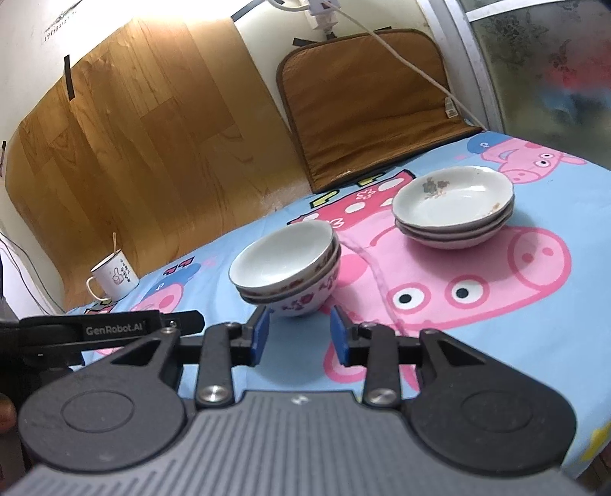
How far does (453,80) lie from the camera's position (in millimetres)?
502

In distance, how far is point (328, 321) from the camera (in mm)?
215

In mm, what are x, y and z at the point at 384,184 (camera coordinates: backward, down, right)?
(-405, -90, 131)

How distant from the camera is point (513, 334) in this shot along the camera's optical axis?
0.427 ft

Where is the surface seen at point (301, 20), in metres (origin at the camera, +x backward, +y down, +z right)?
(-0.444, -0.454, 0.009)

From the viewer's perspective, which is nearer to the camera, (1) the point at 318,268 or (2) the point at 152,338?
(2) the point at 152,338

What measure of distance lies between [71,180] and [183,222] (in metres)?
0.327

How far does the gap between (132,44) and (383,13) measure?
543 mm

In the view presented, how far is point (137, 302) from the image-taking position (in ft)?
1.445

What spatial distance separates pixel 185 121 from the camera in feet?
1.688

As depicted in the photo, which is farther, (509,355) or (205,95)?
(205,95)

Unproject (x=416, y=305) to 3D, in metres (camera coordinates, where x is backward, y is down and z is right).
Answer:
(-0.190, 0.043, 0.086)

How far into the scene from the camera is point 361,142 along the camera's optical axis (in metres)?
0.544

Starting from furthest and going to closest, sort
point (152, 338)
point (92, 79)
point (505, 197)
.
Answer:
point (92, 79), point (505, 197), point (152, 338)

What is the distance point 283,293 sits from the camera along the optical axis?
0.193 m

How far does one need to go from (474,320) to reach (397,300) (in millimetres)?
62

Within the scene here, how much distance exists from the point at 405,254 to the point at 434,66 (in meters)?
0.517

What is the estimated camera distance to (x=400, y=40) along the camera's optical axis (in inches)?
17.92

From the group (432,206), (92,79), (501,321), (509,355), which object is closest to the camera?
(509,355)

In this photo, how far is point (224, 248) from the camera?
1.571 feet

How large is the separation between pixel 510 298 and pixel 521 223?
0.299 ft

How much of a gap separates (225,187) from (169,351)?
54.5 cm

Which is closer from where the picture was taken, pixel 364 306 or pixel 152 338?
pixel 152 338
